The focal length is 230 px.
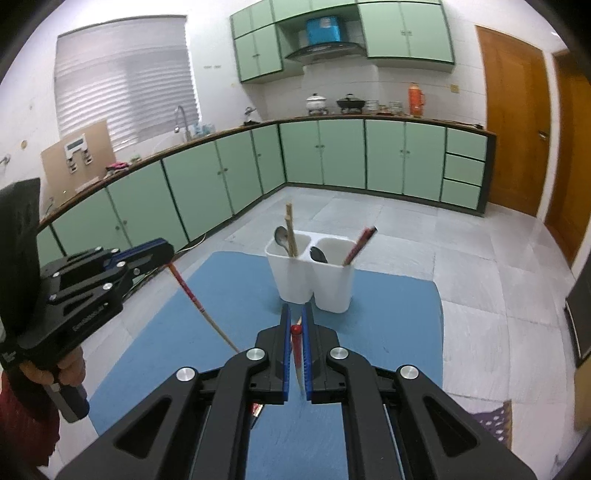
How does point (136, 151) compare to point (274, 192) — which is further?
point (274, 192)

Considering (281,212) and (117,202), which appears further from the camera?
(281,212)

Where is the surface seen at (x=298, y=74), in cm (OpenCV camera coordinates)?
(3.4, -213.5, 211.7)

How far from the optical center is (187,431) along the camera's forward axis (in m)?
0.05

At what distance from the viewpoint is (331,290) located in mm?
368

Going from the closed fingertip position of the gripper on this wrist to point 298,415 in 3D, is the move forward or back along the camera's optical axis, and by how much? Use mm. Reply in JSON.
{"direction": "forward", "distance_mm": 126}

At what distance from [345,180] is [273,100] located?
5.142 ft

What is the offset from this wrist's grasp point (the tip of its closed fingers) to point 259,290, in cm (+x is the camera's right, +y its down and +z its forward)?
(-8.0, 4.7, 34.8)

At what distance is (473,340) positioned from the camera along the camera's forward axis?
0.73 meters

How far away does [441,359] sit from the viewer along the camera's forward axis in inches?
11.05

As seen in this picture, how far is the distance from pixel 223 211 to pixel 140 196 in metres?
0.76

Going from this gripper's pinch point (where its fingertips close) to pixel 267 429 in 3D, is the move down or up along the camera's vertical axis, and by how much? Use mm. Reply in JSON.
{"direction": "down", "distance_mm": 209}

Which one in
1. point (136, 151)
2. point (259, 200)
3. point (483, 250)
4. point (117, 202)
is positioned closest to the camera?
point (117, 202)

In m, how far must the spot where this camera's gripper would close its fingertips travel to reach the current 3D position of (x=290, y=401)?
0.23

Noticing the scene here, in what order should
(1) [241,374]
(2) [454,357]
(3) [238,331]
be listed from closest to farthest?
(1) [241,374], (3) [238,331], (2) [454,357]

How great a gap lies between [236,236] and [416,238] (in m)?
1.34

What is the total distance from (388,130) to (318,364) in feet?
6.78

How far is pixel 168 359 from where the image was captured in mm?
343

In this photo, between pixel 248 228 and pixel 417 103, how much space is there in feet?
6.07

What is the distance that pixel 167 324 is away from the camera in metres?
0.42

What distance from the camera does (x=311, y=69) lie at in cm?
204.7

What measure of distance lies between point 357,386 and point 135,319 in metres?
1.47

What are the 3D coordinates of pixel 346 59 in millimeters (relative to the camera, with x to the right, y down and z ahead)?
(558, -2119, 1789)

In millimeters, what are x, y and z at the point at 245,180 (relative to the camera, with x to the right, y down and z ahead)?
(-463, -645, 1970)

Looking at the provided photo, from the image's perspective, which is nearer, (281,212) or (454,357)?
(454,357)

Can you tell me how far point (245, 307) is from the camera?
441 millimetres

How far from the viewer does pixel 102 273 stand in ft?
0.36
